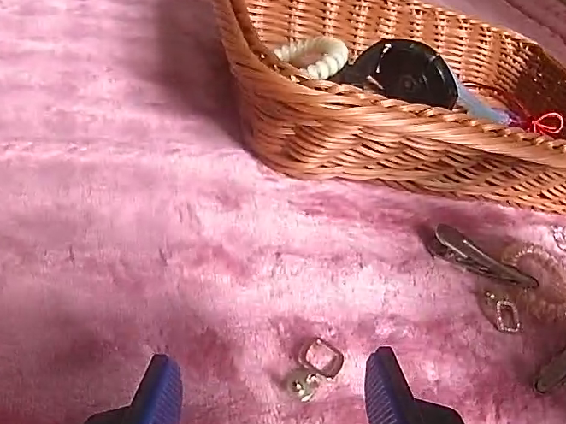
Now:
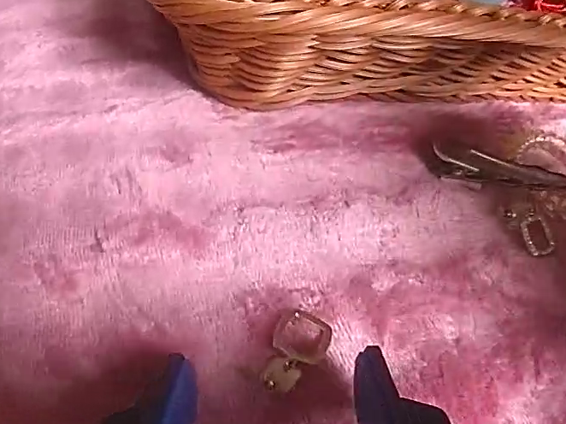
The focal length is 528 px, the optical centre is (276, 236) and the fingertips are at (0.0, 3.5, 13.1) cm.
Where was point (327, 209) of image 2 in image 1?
[344, 266]
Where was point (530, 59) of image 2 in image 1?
[521, 171]
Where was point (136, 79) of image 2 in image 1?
[196, 130]
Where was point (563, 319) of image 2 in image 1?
[521, 380]
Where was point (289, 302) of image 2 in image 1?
[311, 331]
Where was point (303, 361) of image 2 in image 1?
[320, 376]
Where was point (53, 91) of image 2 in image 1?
[123, 124]
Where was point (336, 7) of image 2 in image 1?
[382, 107]
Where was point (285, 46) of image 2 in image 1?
[336, 130]
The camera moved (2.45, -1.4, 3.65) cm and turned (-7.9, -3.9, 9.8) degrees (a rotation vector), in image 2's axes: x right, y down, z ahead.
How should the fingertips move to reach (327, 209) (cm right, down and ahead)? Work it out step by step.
Match in image 1: (344, 266)
Lens distortion: small
Without the rotation = (344, 266) rotated by (7.9, 3.9, -9.8) degrees = (379, 178)
Parallax in x = 379 − 327 = 52 px
Pixels from centre = 379 − 276 = 103 px
Depth = (focal length × move right − pixels from centre × move ahead) / parallax = (528 × 2.45 − 103 × 3.65) / 52 = (1293.6 − 375.95) / 52 = 917.65 / 52 = 17.6 cm
Right of the camera = (x − centre x) × depth / focal length = (327 − 276) × 17.6 / 528 = 1.7 cm
Down from the camera = (y − centre y) × depth / focal length = (209 − 236) × 17.6 / 528 = -0.9 cm
Offset = (right, down, depth) − fingertips = (1.7, -0.9, 17.6) − (0.0, 3.5, 13.1) = (1.7, -4.4, 4.5) cm
Between the fingers? no
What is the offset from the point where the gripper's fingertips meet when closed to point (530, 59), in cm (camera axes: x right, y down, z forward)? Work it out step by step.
Match in image 1: (521, 171)
Lens distortion: too large to triangulate
Estimated depth ≈ 20.2 cm
Right of the camera ≈ 11.1 cm
Down from the camera ≈ -7.7 cm
Offset = (right, down, depth) − fingertips = (11.1, -7.7, 20.2) − (0.0, 3.5, 13.1) = (11.1, -11.2, 7.1) cm
Between the fingers? no
